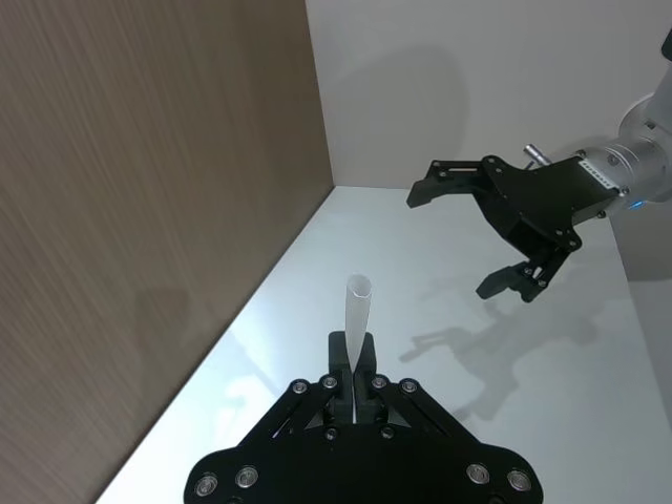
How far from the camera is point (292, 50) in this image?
664 millimetres

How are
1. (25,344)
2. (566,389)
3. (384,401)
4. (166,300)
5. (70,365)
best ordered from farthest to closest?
1. (166,300)
2. (566,389)
3. (70,365)
4. (25,344)
5. (384,401)

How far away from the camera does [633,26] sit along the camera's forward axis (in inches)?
20.93

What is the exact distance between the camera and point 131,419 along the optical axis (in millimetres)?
435

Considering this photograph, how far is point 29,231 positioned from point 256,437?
293mm

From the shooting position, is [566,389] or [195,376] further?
[195,376]

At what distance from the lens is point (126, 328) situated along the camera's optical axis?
0.417 meters

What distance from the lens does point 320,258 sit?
68.5 centimetres

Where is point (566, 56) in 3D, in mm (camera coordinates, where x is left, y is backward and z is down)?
(-328, -579, -281)

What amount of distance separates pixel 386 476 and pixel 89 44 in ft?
1.314

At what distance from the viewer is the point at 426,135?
735 mm

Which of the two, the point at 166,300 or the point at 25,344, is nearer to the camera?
the point at 25,344

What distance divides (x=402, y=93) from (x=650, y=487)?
1.996ft

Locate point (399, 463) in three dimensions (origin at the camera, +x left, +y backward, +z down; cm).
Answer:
(-1.7, -11.0, 5.6)

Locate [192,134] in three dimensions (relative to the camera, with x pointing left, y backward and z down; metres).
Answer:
(0.164, -0.475, -0.138)

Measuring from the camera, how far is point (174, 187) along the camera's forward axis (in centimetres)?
45.8

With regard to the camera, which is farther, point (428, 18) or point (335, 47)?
point (335, 47)

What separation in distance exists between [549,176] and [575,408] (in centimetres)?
24.9

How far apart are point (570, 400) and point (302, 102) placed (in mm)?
593

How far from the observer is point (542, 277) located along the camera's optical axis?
9.66 inches

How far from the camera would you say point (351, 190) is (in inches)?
34.33

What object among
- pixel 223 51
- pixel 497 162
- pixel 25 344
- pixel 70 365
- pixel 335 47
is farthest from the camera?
pixel 335 47

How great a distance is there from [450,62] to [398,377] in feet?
1.590
